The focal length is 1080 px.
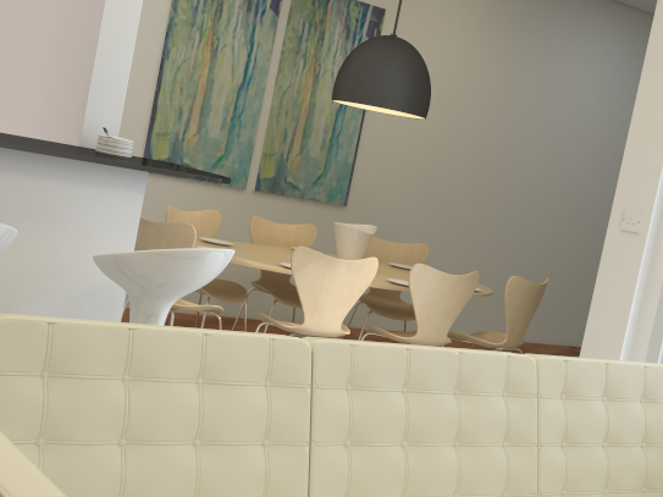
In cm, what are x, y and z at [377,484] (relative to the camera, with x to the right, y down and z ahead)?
(11, 58, 267)

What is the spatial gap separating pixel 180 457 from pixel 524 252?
24.1 feet

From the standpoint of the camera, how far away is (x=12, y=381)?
2.15 meters

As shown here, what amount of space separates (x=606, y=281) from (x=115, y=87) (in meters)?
2.73

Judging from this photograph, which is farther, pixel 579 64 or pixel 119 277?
pixel 579 64

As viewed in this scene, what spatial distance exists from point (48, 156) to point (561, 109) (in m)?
6.52

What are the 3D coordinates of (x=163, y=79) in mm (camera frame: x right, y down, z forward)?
(-1117, -1117, 7147)

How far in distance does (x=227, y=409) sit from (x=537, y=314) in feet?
24.6

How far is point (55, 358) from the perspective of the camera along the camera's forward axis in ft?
7.25

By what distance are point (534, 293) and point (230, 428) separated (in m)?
4.30

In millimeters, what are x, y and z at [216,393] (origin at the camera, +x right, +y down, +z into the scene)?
(-258, 326, 2428)

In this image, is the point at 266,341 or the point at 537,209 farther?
the point at 537,209

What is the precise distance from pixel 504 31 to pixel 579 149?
1409 millimetres

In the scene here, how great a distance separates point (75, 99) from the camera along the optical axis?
4395 mm

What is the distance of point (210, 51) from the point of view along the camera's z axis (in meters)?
7.31

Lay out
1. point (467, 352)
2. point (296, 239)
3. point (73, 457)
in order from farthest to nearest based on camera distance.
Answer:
point (296, 239), point (467, 352), point (73, 457)

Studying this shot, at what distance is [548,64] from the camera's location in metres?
9.17

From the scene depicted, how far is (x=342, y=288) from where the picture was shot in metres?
5.60

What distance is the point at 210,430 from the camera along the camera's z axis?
7.90 feet

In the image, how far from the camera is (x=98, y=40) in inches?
168

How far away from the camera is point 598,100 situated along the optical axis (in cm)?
960

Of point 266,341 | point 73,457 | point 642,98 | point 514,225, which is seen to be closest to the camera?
point 73,457

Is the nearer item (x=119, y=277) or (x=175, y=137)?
(x=119, y=277)
